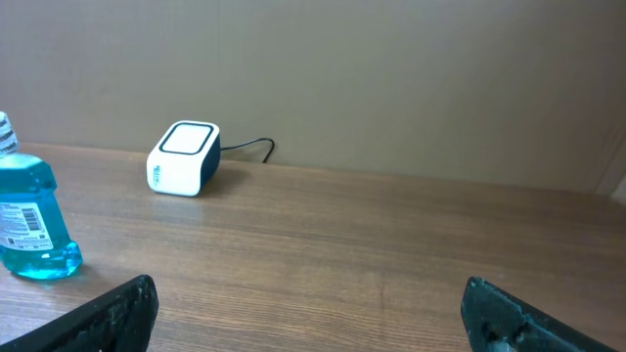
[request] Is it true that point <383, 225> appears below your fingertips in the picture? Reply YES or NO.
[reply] NO
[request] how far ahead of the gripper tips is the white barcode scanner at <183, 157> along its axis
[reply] 15.2 in
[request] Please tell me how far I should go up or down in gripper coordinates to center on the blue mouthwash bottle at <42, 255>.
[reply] 5.4 in down
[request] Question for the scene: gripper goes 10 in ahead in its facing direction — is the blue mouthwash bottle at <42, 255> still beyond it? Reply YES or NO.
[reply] NO
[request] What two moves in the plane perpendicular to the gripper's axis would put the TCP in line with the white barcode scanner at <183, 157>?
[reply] 7.9 in left, 4.3 in down
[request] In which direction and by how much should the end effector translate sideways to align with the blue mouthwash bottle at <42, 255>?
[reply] 10.8 in left
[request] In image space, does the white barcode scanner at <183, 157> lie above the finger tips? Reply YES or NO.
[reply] YES
